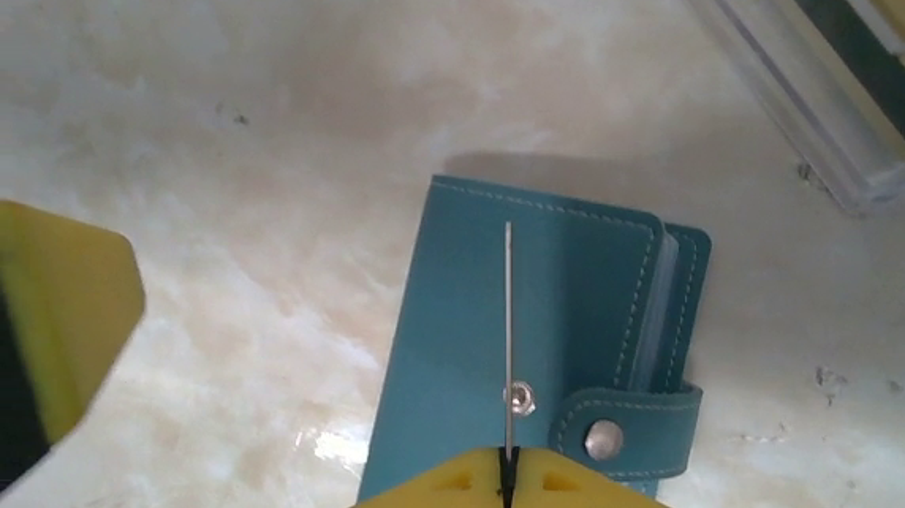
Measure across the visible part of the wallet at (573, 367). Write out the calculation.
Actual span ≈ 8.6 cm
Edges: (394, 335), (699, 390)
Apparent span = sqrt((699 - 394)^2 + (390 - 335)^2) = 310 px
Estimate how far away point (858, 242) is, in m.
0.17
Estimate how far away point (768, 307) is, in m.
0.17
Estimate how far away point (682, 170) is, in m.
0.18
